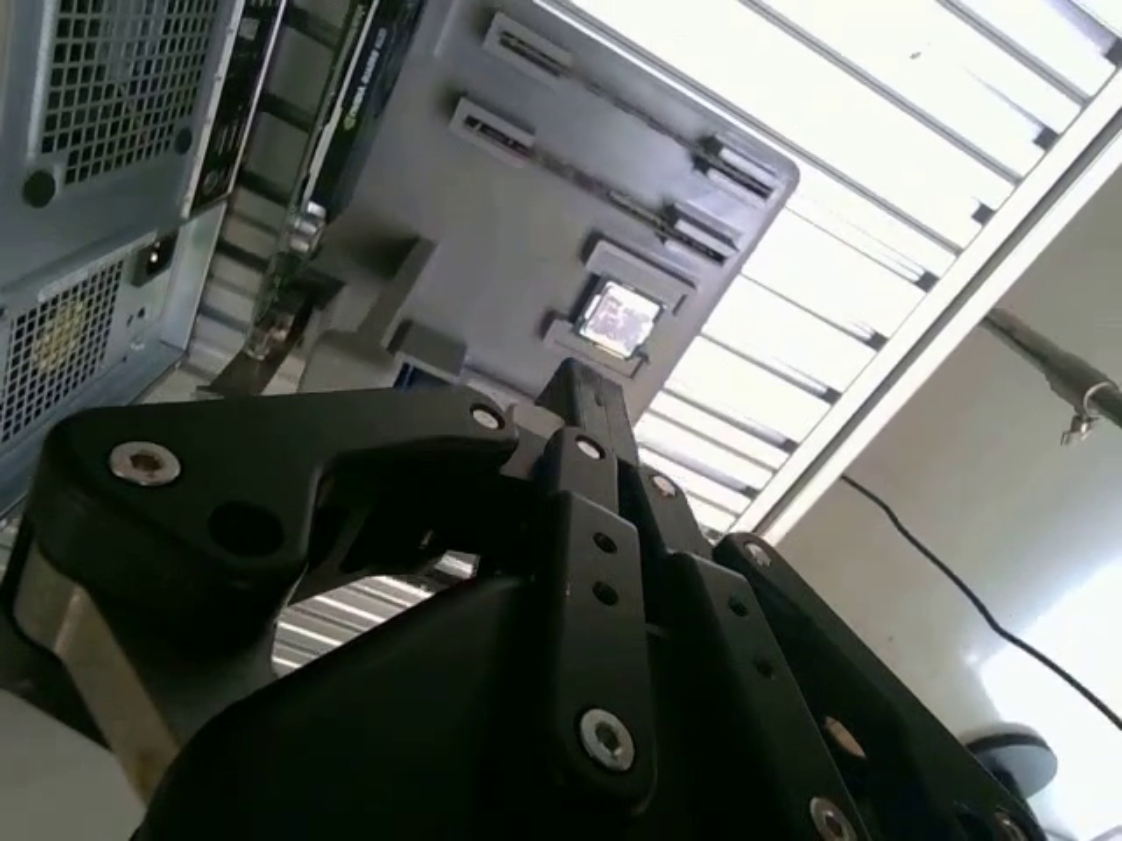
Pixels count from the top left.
width (the square silver processor chip)	37 mm.
